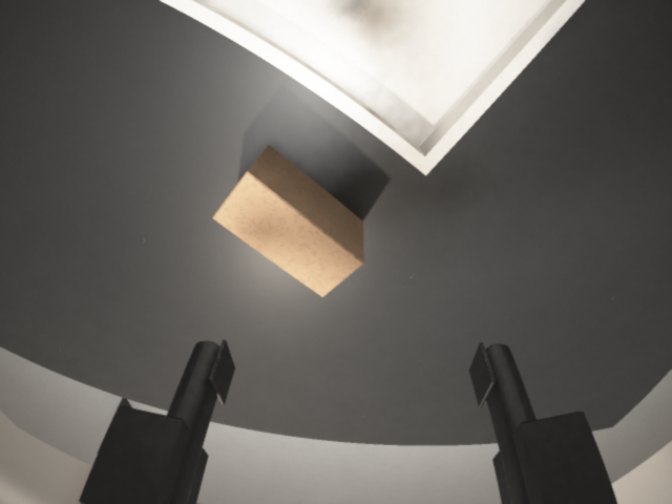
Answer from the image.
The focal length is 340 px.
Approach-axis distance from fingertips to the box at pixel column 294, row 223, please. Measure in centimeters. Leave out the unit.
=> 8.5
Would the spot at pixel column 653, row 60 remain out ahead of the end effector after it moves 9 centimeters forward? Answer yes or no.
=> Yes.
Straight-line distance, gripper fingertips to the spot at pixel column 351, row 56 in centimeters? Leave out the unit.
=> 15.5
